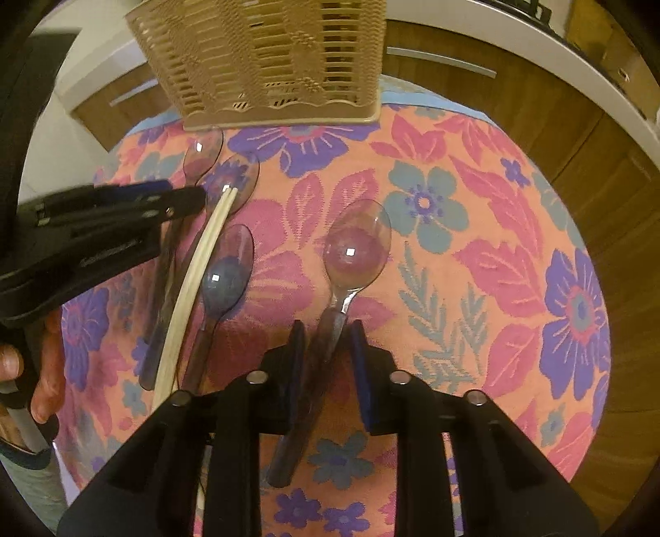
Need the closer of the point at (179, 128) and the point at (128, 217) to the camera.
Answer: point at (128, 217)
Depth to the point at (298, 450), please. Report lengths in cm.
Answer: 11
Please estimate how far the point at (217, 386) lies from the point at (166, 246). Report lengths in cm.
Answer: 10
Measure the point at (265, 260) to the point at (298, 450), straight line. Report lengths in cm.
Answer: 11
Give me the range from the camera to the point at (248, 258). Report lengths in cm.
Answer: 15
